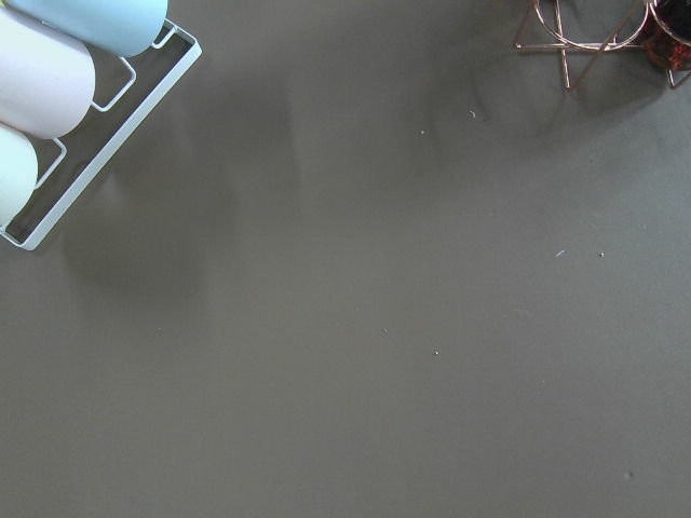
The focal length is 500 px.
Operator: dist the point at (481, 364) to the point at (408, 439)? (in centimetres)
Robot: about 7.8 centimetres
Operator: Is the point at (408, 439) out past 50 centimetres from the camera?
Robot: no
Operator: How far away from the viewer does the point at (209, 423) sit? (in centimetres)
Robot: about 37.5 centimetres
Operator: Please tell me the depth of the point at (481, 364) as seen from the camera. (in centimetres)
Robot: about 38.0 centimetres
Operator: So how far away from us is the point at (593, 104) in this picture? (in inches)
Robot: about 16.8 inches
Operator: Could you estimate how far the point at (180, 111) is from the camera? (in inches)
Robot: about 17.0 inches
